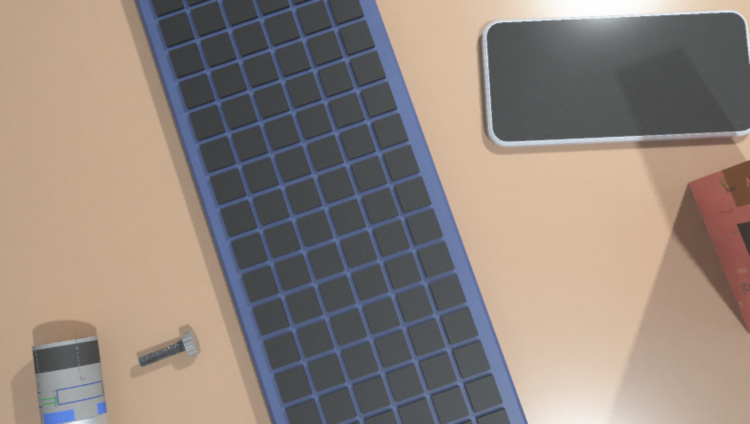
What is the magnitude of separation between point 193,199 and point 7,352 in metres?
0.134

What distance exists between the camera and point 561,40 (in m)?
0.439

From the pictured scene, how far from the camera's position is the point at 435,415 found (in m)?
0.410

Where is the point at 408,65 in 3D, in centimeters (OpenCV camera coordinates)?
(1.9, -8.6, 44.6)

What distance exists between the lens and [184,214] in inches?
17.19

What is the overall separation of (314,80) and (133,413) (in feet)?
0.693

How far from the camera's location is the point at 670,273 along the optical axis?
1.418ft

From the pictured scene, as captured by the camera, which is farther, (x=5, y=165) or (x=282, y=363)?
(x=5, y=165)

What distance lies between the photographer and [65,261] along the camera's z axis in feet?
1.423

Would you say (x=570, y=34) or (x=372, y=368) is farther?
(x=570, y=34)

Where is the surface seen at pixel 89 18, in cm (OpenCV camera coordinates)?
(-16.8, -11.4, 44.9)

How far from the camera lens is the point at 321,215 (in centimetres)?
41.9

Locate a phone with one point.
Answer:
(616, 79)

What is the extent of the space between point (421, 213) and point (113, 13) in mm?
217

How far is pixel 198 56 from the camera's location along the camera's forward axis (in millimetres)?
429

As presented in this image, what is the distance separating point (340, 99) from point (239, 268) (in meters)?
0.110

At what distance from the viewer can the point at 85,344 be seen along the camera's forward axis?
40.3 cm
